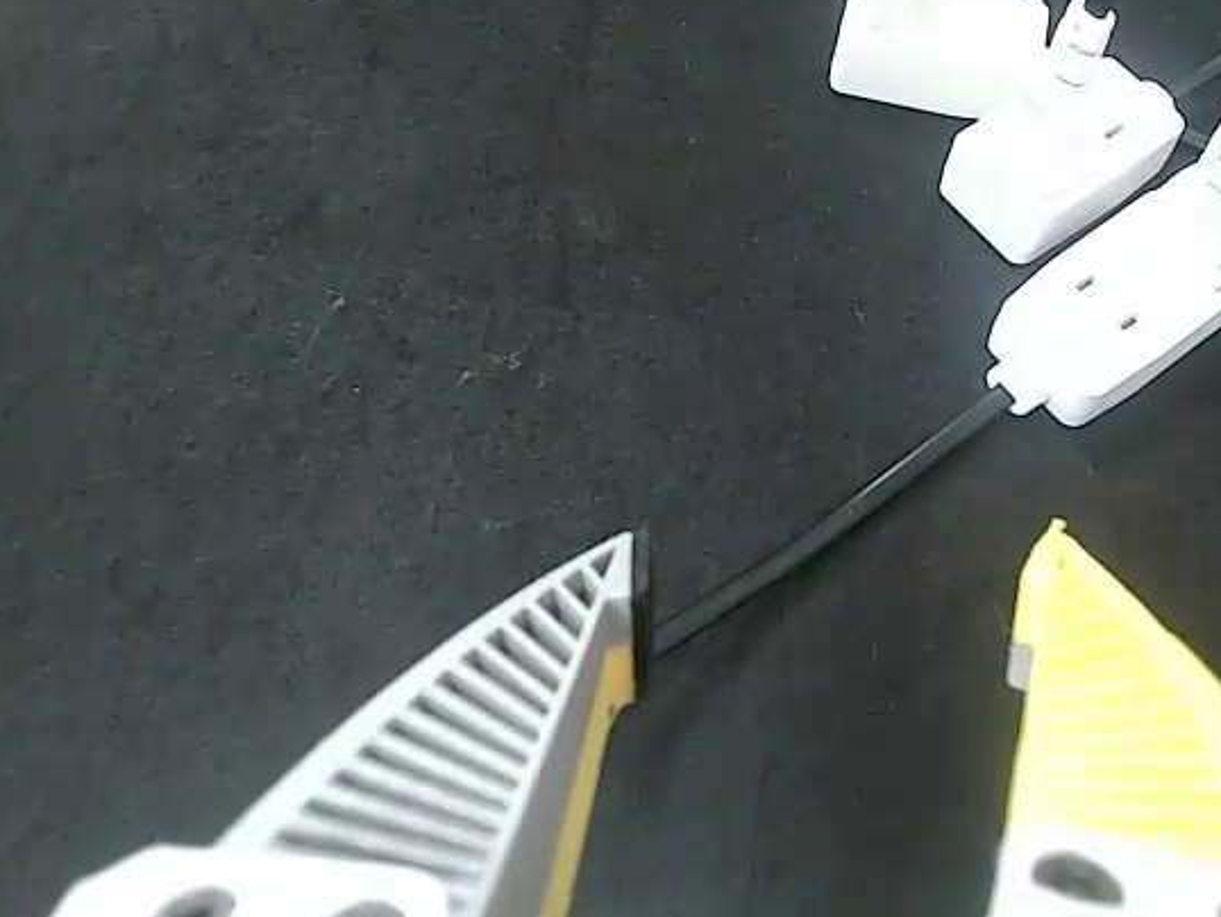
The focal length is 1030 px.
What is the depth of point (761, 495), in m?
0.209
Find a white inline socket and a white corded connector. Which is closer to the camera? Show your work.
White inline socket: pixel (1126, 298), depth ≈ 20.5 cm
White corded connector: pixel (936, 41), depth ≈ 23.9 cm
Comparison: 20.5 < 23.9
Closer to the camera: white inline socket
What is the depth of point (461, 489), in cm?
21.0
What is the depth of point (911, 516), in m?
0.207
